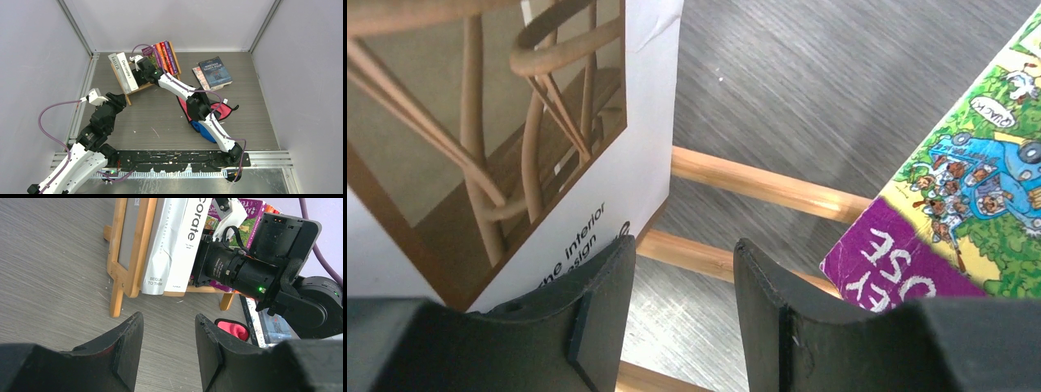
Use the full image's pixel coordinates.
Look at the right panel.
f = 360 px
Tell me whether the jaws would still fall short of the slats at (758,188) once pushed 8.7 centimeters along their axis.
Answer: No
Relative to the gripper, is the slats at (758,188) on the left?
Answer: No
